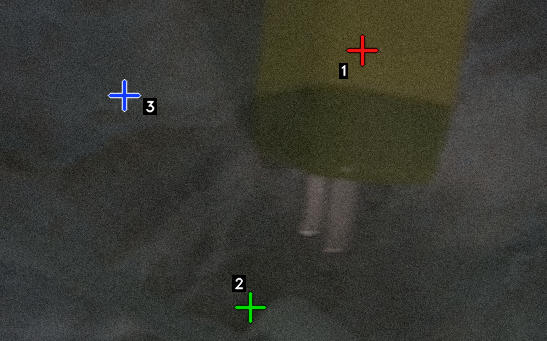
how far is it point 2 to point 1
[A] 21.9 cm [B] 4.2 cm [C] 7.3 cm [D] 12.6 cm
[C]
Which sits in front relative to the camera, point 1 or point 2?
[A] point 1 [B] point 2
[A]
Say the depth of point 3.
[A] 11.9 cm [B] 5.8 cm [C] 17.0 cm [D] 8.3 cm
[D]
